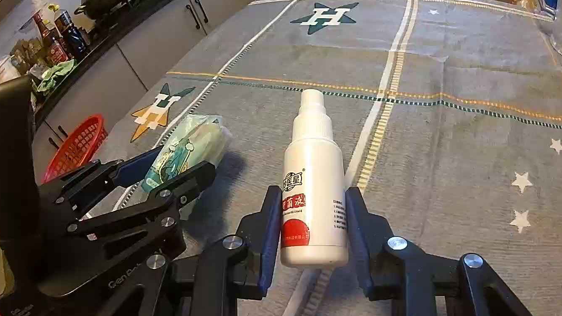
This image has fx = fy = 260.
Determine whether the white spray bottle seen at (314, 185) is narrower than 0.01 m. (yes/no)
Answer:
no
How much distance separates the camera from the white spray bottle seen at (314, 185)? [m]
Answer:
0.11 m
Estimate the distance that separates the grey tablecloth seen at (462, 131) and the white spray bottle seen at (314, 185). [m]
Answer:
0.14 m
